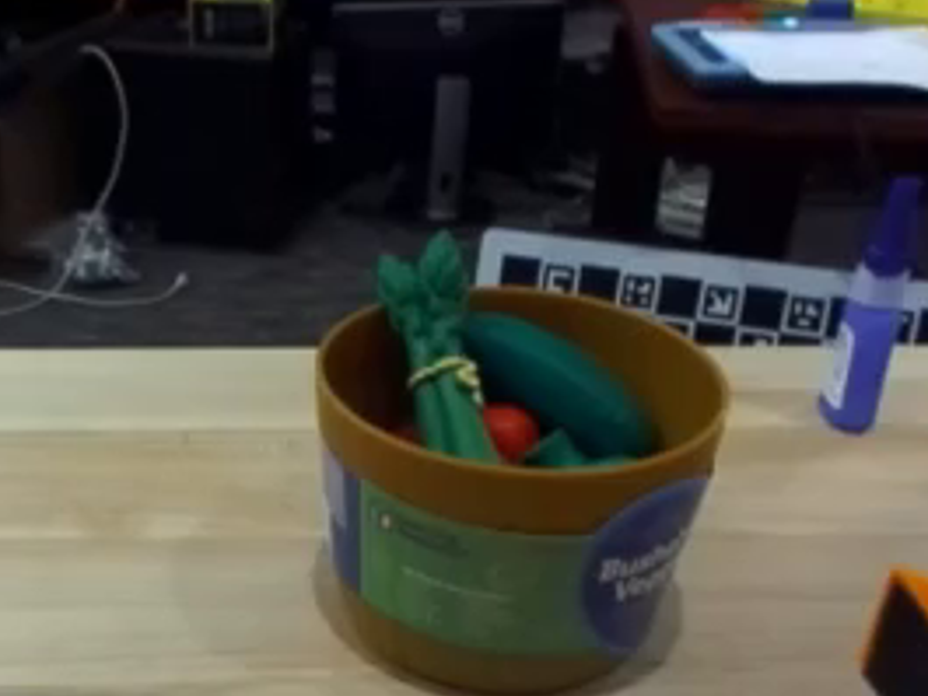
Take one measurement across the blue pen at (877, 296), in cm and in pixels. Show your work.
True size: about 11.6 cm
Edge pixels: (843, 427), (909, 177)
Size in pixels = sqrt((909 - 843)^2 + (427 - 177)^2) = 259 px
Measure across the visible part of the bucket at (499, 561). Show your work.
True size: about 12.3 cm
Edge pixels: (327, 493), (702, 493)
Size in pixels = 702 - 327 = 375 px
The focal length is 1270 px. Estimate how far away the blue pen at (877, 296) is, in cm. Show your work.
Depth = focal length * true size / size in pixels = 1270 * 11.6 / 259 = 56.9 cm
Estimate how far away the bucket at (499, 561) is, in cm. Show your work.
Depth = focal length * true size / size in pixels = 1270 * 12.3 / 375 = 41.7 cm
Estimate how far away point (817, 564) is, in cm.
51.4
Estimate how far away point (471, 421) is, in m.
0.448
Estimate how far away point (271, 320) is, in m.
2.843
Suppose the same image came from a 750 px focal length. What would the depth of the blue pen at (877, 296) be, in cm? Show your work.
Depth = focal length * true size / size in pixels = 750 * 11.6 / 259 = 33.6 cm
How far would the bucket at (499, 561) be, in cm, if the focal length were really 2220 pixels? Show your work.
Depth = focal length * true size / size in pixels = 2220 * 12.3 / 375 = 72.8 cm
